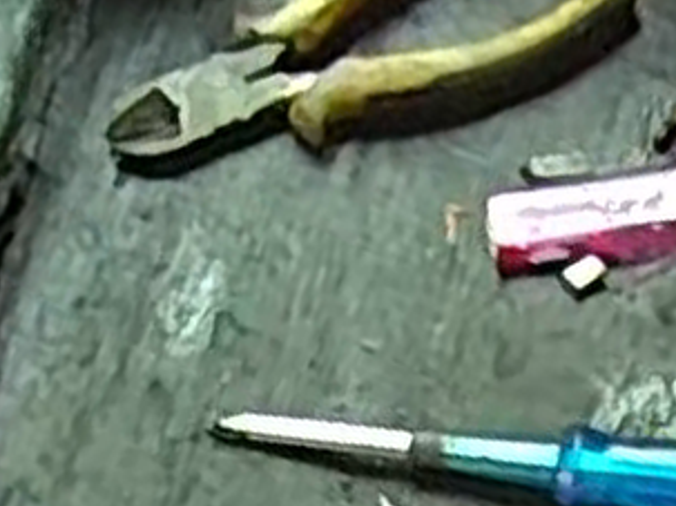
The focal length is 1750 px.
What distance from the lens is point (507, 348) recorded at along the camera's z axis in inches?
19.28

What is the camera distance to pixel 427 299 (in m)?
0.50

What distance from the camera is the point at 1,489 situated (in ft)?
1.53

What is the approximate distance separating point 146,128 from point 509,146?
0.11 metres

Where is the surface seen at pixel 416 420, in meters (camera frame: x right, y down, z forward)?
(0.021, 0.046, 0.478)

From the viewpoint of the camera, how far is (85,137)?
0.52m

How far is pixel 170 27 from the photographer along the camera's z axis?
1.735ft

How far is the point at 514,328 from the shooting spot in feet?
1.62

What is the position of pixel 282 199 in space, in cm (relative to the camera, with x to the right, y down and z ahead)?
(-1.6, -1.5, 50.9)

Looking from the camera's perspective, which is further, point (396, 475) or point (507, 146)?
point (507, 146)

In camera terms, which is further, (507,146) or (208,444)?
(507,146)

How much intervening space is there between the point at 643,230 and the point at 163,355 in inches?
5.57

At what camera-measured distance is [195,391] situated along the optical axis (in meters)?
0.48

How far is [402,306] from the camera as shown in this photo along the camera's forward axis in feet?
1.63

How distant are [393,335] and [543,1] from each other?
122 mm

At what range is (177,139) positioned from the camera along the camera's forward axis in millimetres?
499

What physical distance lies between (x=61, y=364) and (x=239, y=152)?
8.1 centimetres

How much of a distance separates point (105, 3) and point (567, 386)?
0.599ft

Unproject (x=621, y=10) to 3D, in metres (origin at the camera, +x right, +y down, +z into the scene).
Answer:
(0.086, -0.074, 0.531)

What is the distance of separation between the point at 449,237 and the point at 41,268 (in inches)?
4.58
